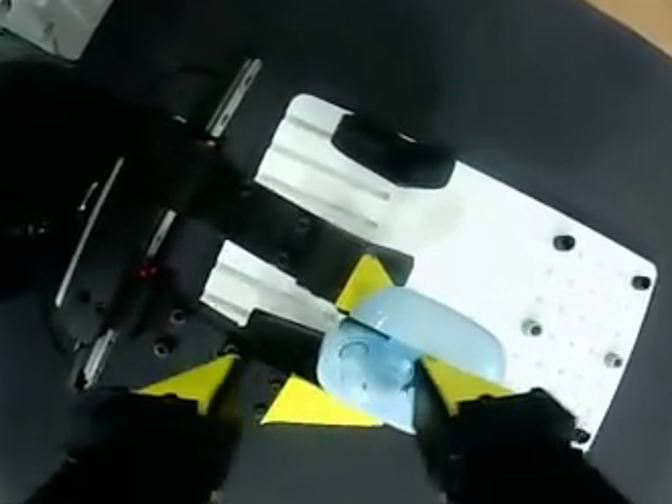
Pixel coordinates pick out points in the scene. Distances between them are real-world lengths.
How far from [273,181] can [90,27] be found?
190 millimetres

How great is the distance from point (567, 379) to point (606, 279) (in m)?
0.075

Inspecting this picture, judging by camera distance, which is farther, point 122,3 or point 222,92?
point 122,3

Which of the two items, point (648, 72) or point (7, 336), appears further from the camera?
point (648, 72)

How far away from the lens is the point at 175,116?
0.126m

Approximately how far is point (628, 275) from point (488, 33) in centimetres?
20.6

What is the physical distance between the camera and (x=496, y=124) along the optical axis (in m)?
0.266

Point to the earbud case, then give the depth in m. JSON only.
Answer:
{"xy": [409, 338], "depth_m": 0.116}

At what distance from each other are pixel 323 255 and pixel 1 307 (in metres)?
0.276

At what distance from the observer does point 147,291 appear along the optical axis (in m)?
0.130

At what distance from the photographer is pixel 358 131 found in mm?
230

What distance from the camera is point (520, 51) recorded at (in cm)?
26.8

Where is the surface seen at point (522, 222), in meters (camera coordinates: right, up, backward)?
(0.121, 0.017, -0.260)

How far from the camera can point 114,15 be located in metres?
0.257

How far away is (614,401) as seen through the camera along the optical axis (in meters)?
0.268

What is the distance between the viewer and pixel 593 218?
10.57 inches

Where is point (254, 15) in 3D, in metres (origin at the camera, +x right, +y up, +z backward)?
(-0.057, 0.162, -0.261)

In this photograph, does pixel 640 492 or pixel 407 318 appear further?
pixel 640 492
